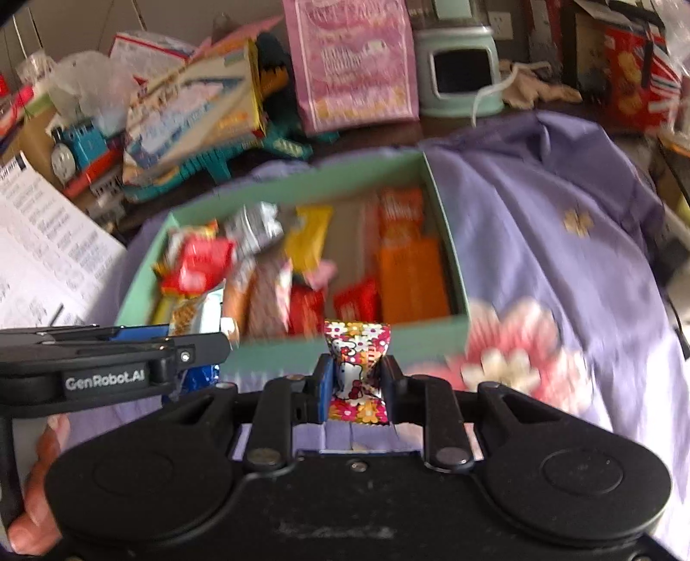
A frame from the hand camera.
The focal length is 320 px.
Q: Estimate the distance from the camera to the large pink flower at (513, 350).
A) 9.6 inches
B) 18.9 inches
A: A
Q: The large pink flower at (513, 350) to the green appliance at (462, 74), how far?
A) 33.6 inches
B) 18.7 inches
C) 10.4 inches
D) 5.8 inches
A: B
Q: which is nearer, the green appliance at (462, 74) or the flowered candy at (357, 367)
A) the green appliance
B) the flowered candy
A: B
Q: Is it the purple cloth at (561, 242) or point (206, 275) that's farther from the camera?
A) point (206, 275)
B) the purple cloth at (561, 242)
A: A
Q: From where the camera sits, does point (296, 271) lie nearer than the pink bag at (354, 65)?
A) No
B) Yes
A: B
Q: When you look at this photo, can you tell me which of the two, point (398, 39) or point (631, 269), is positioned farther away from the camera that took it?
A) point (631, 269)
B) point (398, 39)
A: B
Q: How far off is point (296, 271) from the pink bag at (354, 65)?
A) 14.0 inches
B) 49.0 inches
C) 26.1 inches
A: A
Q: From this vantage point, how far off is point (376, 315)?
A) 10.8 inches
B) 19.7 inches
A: A
